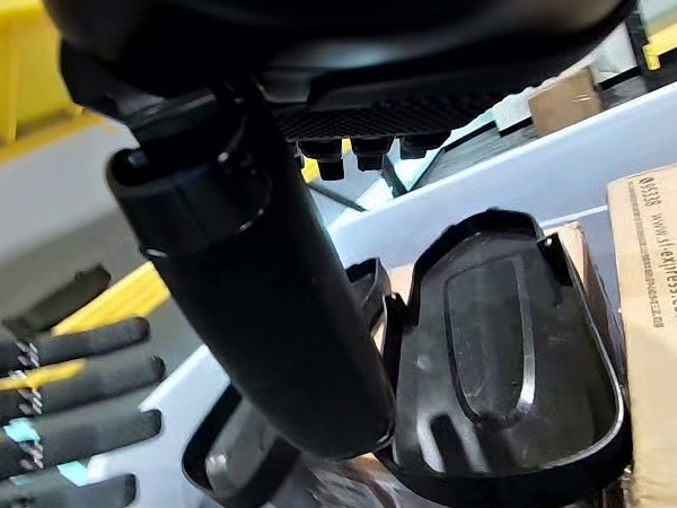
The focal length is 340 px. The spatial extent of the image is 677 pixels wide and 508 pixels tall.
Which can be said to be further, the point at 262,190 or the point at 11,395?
the point at 11,395

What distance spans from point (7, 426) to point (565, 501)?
0.231 meters

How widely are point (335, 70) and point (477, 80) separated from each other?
0.087 ft

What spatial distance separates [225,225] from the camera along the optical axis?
0.060 meters

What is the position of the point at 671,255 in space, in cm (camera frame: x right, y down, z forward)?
(13.7, 0.1, 13.8)

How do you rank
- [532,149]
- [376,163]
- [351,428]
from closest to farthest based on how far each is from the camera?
[351,428]
[376,163]
[532,149]

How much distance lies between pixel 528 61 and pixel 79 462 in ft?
0.740

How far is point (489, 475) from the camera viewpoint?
120 mm

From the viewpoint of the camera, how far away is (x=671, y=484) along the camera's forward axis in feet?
0.281

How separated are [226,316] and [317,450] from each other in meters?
0.046

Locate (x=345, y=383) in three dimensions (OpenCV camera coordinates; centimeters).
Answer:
(0.2, 3.1, 8.1)

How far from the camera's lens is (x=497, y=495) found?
0.121 m

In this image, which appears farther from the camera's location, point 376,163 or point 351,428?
point 376,163

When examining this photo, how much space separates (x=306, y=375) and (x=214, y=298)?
0.027m

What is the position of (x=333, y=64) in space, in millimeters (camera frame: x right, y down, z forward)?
(-1, -32, 58)

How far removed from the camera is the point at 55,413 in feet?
0.506

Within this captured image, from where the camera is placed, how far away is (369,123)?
3.08 inches

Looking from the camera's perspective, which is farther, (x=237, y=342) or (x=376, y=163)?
(x=376, y=163)

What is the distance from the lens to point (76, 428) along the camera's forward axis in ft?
0.511

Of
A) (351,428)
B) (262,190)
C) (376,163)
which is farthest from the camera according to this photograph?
(376,163)

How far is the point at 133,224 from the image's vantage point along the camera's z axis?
61mm

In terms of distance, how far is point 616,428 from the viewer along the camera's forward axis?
0.350ft

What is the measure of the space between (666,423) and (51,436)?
23.6 centimetres
